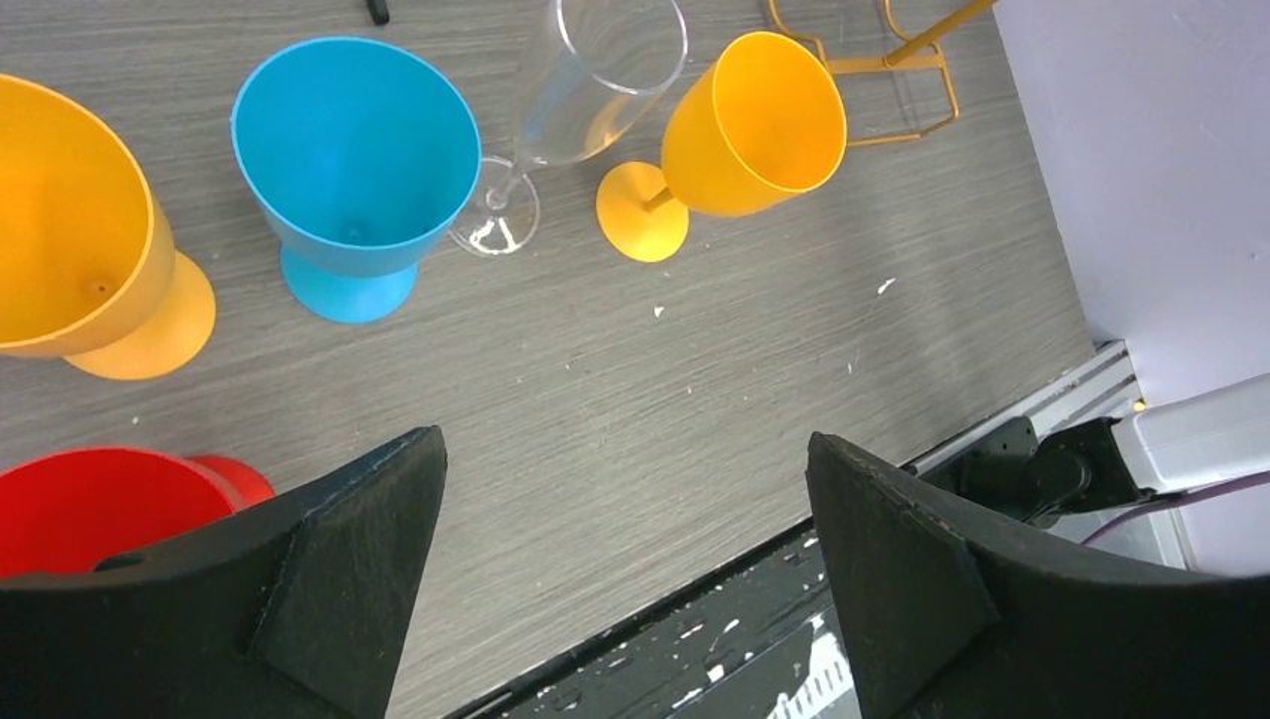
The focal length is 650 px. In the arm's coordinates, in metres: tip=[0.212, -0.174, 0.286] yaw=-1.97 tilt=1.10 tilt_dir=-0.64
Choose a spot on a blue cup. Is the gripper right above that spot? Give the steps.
Blue cup: pixel (355, 135)
Where the gripper would land: (431, 461)
Offset right in the picture ≈ -0.058 m
Offset up in the picture ≈ 0.144 m
Picture right, in the arm's axes = (cos(yaw), sin(yaw)) = (cos(-1.97), sin(-1.97)) = (-0.389, -0.921)
Picture up, in the arm's axes = (-sin(yaw), cos(yaw)) = (0.921, -0.389)
Move = offset right · picture right + offset up · picture up = -0.058 · (-0.389, -0.921) + 0.144 · (0.921, -0.389) = (0.155, -0.003) m
Target = tip + move = (0.212, -0.174) + (0.155, -0.003) = (0.367, -0.177) m
Distance to move = √(0.155² + (-0.003)²) = 0.155 m
Lined up (within 0.02 m)? 0.155 ≥ 0.02, so no
